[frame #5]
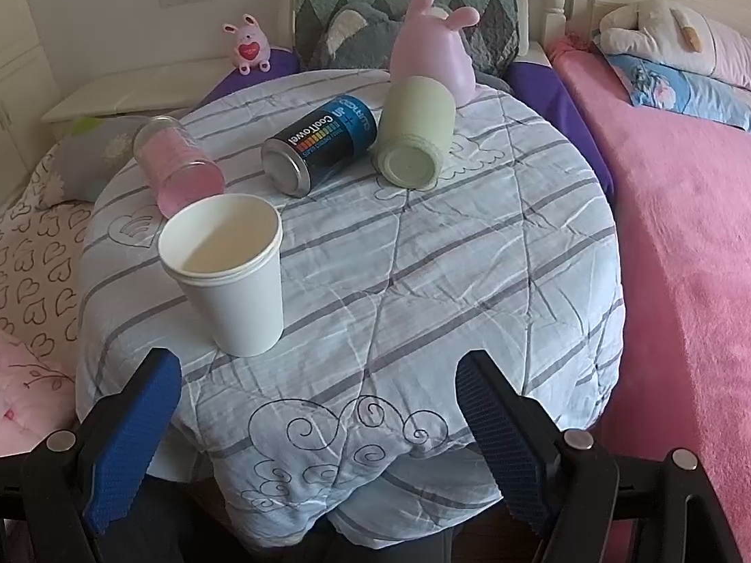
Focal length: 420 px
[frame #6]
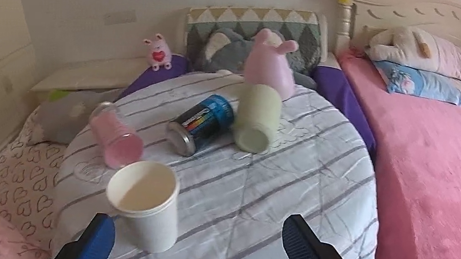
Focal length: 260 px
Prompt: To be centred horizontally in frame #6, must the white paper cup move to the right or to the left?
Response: Right

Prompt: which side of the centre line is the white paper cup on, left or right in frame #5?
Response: Left

